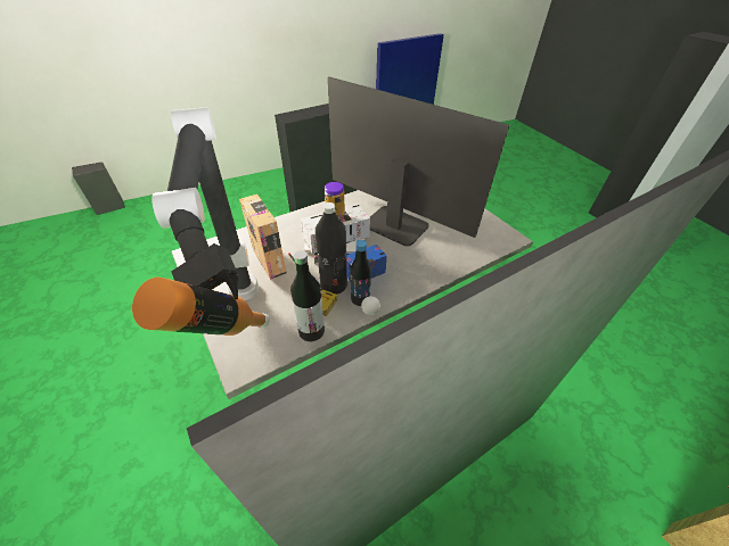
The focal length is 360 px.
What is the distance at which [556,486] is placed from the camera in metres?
1.568

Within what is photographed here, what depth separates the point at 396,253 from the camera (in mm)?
1313

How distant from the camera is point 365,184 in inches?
54.71

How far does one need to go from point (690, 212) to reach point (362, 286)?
2.724 feet

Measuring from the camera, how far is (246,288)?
1.133 m

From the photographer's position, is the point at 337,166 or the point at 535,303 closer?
the point at 535,303

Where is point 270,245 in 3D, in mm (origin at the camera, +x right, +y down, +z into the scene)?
(-289, -86, 1119)

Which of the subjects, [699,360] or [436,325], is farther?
[699,360]

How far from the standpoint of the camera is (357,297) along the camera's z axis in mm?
1109

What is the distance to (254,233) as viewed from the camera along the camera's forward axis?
1142 mm

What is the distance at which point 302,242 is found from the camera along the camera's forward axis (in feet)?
4.409

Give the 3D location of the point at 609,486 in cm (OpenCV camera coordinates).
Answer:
(106.0, 92.2, 157.2)

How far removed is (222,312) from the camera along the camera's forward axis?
61.0 cm

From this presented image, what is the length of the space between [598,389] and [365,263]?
161.8cm

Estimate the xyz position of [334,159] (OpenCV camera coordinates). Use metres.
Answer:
(-0.117, -0.439, 1.410)

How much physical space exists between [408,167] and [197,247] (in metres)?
0.775

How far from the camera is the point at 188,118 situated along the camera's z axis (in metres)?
0.804

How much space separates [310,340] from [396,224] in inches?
22.68

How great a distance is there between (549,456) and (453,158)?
1422mm

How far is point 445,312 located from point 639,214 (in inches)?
18.21

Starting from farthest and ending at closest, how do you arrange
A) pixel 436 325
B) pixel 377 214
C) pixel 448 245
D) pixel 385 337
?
1. pixel 377 214
2. pixel 448 245
3. pixel 436 325
4. pixel 385 337

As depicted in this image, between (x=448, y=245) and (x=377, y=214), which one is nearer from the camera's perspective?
(x=448, y=245)

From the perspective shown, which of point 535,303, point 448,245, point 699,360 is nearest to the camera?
point 535,303
